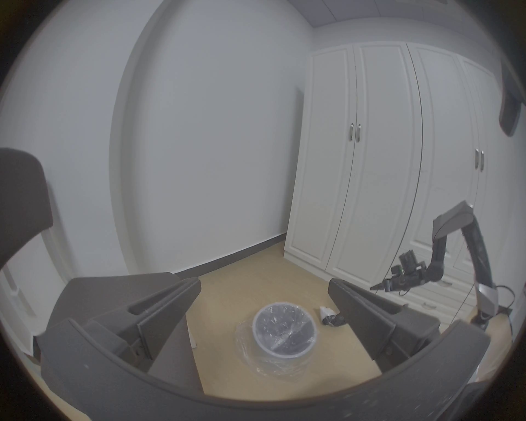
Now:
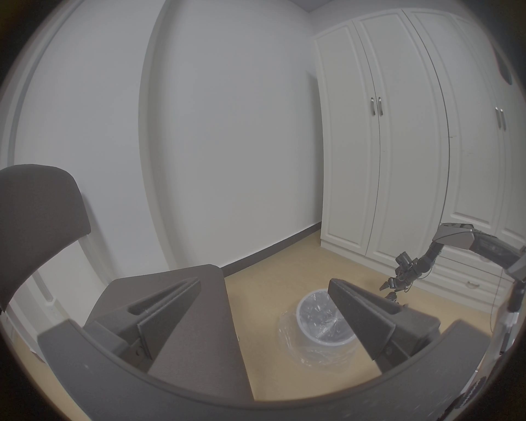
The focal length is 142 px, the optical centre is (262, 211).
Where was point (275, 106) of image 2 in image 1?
[258, 115]
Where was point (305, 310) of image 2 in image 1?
[261, 321]
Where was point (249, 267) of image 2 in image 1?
[210, 273]
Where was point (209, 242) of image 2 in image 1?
[171, 245]
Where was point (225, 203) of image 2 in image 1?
[191, 206]
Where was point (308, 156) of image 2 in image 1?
[282, 168]
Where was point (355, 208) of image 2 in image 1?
[319, 225]
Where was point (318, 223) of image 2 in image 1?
[282, 234]
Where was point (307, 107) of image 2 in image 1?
[289, 121]
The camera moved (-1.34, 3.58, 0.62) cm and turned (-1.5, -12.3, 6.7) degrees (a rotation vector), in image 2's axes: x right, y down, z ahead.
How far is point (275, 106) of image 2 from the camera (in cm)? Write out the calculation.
In image 1: (258, 115)
Lens distortion: too large to triangulate
Estimated depth: about 84.6 cm
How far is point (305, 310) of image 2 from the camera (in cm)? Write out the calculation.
In image 1: (261, 321)
Lens distortion: too large to triangulate
Estimated depth: about 43.9 cm
